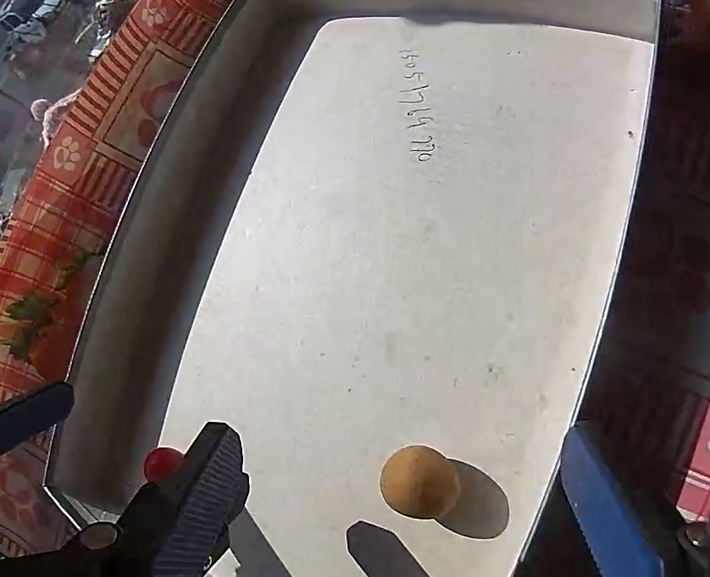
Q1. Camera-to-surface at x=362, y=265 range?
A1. 20.7 cm.

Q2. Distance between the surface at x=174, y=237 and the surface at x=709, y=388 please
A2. 24.4 cm.

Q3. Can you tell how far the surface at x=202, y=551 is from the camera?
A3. 9.0 cm.

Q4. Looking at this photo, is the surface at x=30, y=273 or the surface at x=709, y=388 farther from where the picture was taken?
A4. The surface at x=30, y=273.

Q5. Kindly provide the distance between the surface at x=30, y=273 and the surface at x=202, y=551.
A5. 22.8 cm.

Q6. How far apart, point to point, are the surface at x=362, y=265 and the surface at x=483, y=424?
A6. 7.8 cm.

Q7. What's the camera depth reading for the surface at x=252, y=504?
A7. 20.1 cm.

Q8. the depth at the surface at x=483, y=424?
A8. 17.2 cm.

